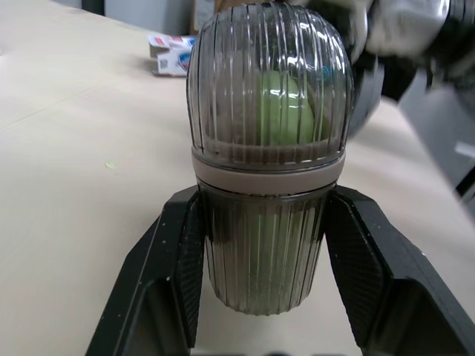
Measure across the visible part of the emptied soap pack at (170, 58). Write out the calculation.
Actual span ≈ 5.1 cm
Edge pixels: (170, 75), (172, 36)
Span in the image = sqrt((172 - 170)^2 + (75 - 36)^2) = 39 px
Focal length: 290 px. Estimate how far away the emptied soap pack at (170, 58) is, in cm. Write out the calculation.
Depth = focal length * actual span / span in the image = 290 * 5.1 / 39 = 37.9 cm
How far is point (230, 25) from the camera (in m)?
0.070
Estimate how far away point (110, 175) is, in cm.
19.9
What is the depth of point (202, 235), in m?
0.088
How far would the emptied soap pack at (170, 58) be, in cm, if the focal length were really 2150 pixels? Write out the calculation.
Depth = focal length * actual span / span in the image = 2150 * 5.1 / 39 = 281.2 cm
